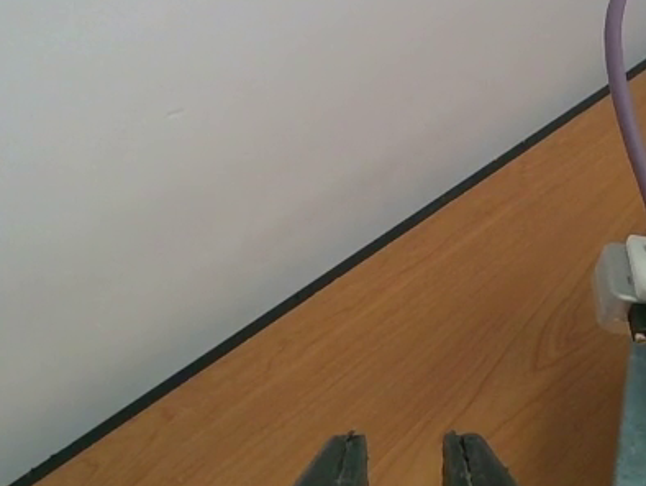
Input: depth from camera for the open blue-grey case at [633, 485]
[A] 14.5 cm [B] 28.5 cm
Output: B
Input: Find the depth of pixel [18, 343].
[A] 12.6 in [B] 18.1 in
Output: B
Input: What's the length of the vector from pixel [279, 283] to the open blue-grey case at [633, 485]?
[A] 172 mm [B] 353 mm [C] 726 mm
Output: B
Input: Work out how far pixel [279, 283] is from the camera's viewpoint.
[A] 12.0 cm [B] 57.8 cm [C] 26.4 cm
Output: B
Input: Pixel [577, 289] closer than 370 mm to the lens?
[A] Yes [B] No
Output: B
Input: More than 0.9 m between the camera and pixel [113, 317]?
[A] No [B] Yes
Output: A
